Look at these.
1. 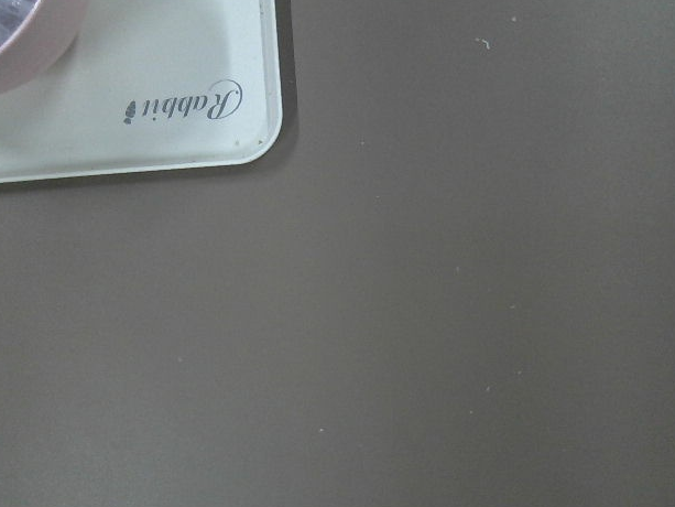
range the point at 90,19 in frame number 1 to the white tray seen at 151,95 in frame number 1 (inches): 3
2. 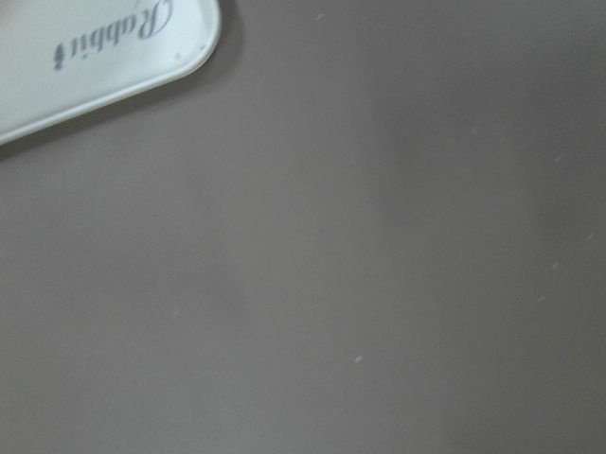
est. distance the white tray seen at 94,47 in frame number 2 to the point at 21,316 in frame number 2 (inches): 7
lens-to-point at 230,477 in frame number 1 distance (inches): 15
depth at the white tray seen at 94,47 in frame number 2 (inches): 11
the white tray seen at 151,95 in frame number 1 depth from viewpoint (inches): 14
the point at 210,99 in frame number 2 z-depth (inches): 11
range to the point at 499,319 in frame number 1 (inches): 14
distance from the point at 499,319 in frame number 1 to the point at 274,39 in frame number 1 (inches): 10
